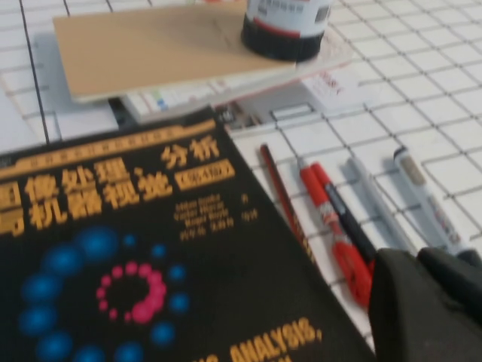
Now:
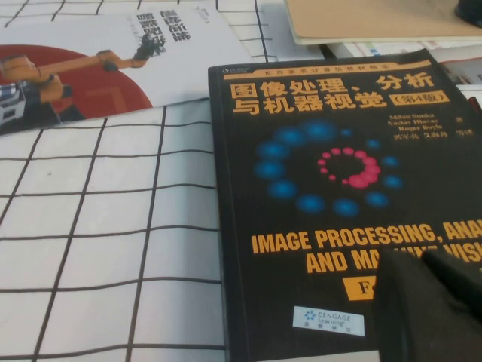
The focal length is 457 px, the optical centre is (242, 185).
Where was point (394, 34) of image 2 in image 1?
[181, 77]
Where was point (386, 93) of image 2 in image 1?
[172, 173]
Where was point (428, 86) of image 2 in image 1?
[214, 155]
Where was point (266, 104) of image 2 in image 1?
[32, 214]
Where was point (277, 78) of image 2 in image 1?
[46, 169]
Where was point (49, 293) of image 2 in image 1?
out of view
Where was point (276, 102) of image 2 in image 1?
[45, 208]
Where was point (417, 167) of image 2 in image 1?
[204, 274]
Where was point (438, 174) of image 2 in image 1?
[225, 280]
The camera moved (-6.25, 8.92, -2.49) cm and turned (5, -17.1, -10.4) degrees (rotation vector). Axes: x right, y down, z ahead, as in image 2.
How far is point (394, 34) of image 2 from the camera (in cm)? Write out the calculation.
Match in image 1: (181, 77)
Lens distortion: small
Without the rotation = (181, 77) rotated by (-5, 17.1, 10.4) degrees = (335, 121)
Disparity in y = 121 − 34 = 87 px
Pixels from centre = 121 − 185 = -64 px
Depth = (focal length × move down − pixels from centre × move ahead) / disparity = (457 × 8.92 − (-64) × (-2.49)) / 87 = (4076.44 − 159.36) / 87 = 3917.08 / 87 = 45.0 cm
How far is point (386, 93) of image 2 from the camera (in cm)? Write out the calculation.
Match in image 1: (172, 173)
Lens distortion: small
Without the rotation = (172, 173) rotated by (-5, 17.1, 10.4) degrees = (308, 213)
Disparity in y = 213 − 93 = 120 px
Pixels from centre = 213 − 185 = 28 px
Depth = (focal length × move down − pixels from centre × move ahead) / disparity = (457 × 8.92 − 28 × (-2.49)) / 120 = (4076.44 − (-69.72)) / 120 = 4146.16 / 120 = 34.6 cm
